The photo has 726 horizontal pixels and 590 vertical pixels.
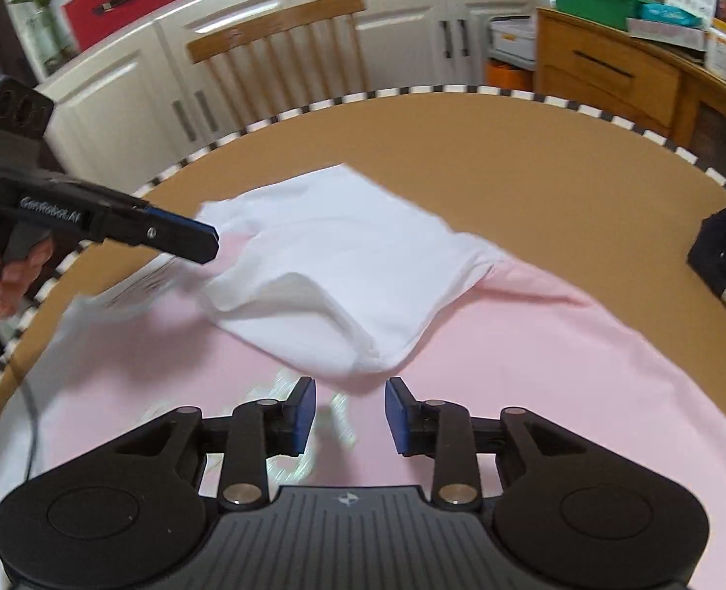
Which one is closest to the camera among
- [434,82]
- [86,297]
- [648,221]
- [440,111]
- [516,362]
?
[516,362]

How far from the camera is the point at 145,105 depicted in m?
0.796

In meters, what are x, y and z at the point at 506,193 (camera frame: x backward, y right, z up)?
(-0.273, 0.115, 0.082)

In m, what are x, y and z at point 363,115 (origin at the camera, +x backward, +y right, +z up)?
(-0.400, 0.002, 0.211)

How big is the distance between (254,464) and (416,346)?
0.472 ft

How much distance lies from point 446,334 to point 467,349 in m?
0.015

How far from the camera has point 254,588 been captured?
36 mm

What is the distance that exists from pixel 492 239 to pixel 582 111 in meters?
0.278

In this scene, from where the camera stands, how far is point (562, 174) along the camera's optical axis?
0.279 m

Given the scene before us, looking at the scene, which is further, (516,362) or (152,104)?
(152,104)

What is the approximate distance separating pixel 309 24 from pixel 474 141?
72.6 centimetres

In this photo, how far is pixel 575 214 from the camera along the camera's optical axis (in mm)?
246

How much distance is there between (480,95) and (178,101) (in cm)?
84.2

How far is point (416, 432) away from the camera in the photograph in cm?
9.5

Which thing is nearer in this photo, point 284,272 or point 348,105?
point 284,272

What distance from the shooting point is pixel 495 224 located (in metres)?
0.253

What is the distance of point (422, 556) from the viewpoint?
0.140ft

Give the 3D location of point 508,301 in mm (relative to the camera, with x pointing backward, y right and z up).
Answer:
(-205, 85, -4)

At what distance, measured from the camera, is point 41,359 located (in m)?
0.248

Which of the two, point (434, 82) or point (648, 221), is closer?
point (648, 221)

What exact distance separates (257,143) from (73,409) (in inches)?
13.75

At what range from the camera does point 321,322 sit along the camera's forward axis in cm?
21.6

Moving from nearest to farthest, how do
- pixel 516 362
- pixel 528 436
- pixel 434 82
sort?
pixel 528 436 < pixel 516 362 < pixel 434 82
